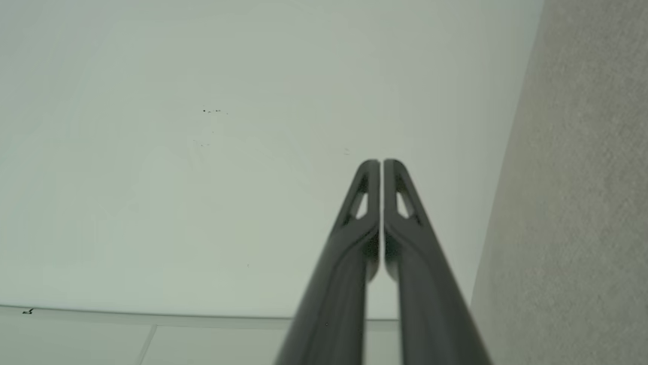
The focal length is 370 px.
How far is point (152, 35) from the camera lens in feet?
2.086

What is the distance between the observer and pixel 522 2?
494mm

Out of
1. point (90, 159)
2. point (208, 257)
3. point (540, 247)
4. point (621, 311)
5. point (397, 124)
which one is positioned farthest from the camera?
point (208, 257)

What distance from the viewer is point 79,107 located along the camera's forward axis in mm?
757

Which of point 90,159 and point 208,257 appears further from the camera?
point 208,257

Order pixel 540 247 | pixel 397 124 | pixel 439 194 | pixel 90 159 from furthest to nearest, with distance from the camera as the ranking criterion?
pixel 90 159
pixel 439 194
pixel 397 124
pixel 540 247

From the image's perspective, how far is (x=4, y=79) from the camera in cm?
73.7

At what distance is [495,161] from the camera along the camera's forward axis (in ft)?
2.256

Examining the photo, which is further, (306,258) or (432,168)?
(306,258)

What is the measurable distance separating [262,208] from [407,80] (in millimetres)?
445

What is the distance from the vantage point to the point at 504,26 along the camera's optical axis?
52.1cm

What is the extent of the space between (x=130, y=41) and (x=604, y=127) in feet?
2.306

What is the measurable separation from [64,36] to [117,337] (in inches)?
27.28

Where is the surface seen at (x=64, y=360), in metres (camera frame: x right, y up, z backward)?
(-0.585, -0.401, -0.927)

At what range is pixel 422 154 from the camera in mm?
706

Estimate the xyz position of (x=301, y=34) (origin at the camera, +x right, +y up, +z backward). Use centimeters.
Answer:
(-3.7, 24.1, -58.9)

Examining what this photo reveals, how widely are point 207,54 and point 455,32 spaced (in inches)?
16.47

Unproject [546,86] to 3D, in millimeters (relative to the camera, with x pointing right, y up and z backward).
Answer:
(192, 82, -288)

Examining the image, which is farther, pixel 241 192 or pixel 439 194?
pixel 241 192

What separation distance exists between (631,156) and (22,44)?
896 mm

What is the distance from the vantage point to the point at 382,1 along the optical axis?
53.1cm

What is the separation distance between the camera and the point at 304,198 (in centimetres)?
82.7

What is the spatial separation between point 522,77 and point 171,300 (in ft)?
3.545
